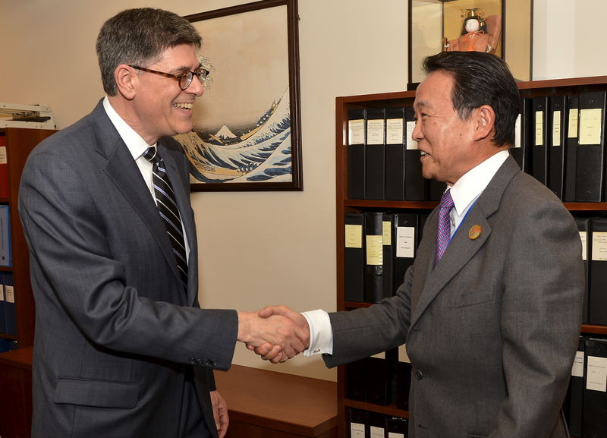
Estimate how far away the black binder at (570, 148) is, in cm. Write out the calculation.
Endpoints: (573, 95), (569, 201)
Actual span ≈ 36.8 cm
Apparent span = √((573 - 569)² + (201 - 95)²) = 106 px
Focal length ≈ 640 px
Depth = focal length × actual span / apparent span = 640 × 36.8 / 106 = 222.2 cm
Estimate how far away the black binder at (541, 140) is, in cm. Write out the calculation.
Endpoints: (541, 96), (539, 181)
Actual span ≈ 30.4 cm
Apparent span = √((541 - 539)² + (181 - 96)²) = 85 px
Depth = focal length × actual span / apparent span = 640 × 30.4 / 85 = 228.9 cm
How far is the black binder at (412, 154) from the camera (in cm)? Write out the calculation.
Endpoints: (412, 107), (412, 201)
Actual span ≈ 37.1 cm
Apparent span = 201 - 107 = 94 px
Depth = focal length × actual span / apparent span = 640 × 37.1 / 94 = 252.6 cm
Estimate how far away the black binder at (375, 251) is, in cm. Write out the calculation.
Endpoints: (374, 212), (373, 303)
Actual span ≈ 37.6 cm
Apparent span = √((374 - 373)² + (303 - 212)²) = 91 px
Depth = focal length × actual span / apparent span = 640 × 37.6 / 91 = 264.4 cm
